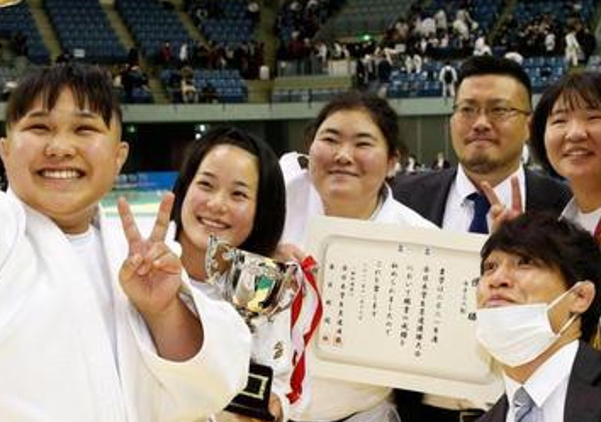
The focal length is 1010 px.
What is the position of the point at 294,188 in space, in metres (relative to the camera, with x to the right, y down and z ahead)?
(-0.02, -0.06, 2.72)

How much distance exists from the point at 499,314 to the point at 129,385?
66cm

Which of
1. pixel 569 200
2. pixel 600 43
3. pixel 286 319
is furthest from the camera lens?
pixel 600 43

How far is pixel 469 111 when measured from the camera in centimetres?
280

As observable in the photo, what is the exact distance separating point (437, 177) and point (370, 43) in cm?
2314

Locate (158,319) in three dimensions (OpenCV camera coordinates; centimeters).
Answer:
(-25, 19, 175)

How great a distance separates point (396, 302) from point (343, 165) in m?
0.38

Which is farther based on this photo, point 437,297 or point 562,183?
point 562,183

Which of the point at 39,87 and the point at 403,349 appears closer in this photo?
the point at 39,87

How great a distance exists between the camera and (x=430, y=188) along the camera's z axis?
2931 mm

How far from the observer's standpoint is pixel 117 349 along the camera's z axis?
1721 mm

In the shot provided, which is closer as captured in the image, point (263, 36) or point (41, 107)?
point (41, 107)

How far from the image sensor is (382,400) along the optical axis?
2.53 meters

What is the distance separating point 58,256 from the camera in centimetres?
172

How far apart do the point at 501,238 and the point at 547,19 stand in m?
22.5

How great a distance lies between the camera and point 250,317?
2077 mm

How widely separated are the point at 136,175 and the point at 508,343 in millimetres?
18105

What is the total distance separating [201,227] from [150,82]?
2415cm

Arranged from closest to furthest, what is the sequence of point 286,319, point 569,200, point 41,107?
point 41,107 → point 286,319 → point 569,200

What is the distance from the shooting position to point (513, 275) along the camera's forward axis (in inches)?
72.9

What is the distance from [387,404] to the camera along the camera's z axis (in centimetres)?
256

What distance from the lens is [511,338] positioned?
5.89ft

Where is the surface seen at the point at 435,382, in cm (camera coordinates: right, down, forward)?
(31, 39, 232)
